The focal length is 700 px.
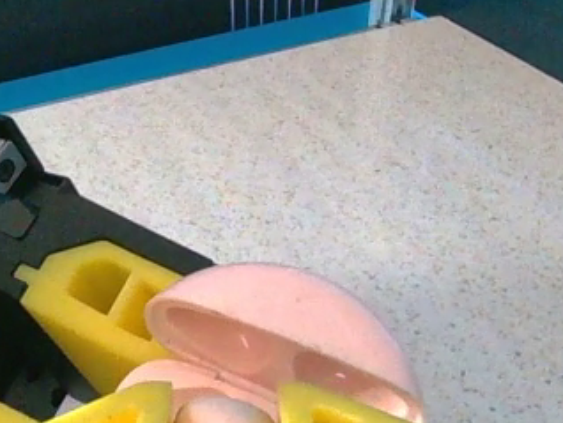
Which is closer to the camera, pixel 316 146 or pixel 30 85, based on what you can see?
pixel 316 146

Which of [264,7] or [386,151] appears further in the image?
[264,7]

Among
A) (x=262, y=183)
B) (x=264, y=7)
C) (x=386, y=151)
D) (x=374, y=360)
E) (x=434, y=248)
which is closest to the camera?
(x=374, y=360)

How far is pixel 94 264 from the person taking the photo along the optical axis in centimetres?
13.7

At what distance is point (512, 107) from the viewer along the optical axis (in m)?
0.652

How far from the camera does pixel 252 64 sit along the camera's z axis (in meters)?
0.700

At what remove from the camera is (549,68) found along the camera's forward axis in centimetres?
70.4

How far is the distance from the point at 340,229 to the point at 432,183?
97mm

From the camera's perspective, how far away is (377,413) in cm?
8.2

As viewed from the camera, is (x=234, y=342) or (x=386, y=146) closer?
(x=234, y=342)

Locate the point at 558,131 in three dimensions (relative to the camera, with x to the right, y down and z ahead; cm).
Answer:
(23.9, -7.0, 62.1)

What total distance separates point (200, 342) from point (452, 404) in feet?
1.014

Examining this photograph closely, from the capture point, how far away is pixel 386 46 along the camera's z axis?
29.20 inches

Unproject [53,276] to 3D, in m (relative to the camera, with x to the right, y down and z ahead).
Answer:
(-0.044, 0.013, 0.133)

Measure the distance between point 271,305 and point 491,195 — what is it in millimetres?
465

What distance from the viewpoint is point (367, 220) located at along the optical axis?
0.517 meters

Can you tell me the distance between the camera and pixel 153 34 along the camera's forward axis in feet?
2.418

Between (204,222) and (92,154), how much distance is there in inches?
5.13

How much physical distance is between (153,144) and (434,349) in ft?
0.947

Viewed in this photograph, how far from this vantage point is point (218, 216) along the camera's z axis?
1.675 ft

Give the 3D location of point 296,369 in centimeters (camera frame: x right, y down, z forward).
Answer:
(0.2, 2.5, 11.2)

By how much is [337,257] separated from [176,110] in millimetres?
231

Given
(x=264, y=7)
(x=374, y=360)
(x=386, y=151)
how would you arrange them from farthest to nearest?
(x=264, y=7) > (x=386, y=151) > (x=374, y=360)
